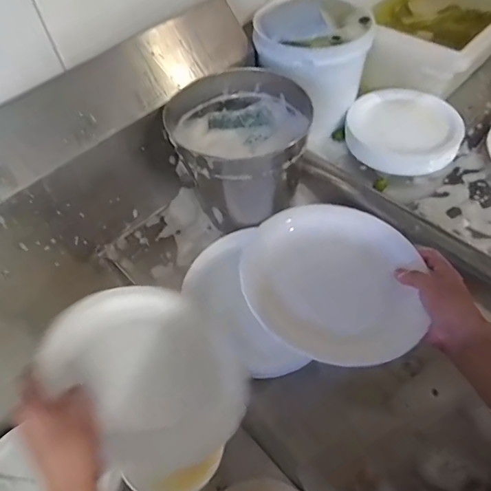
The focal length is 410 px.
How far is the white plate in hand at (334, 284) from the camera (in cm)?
50.7
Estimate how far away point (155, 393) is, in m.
0.473
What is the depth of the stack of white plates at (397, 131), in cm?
71.1
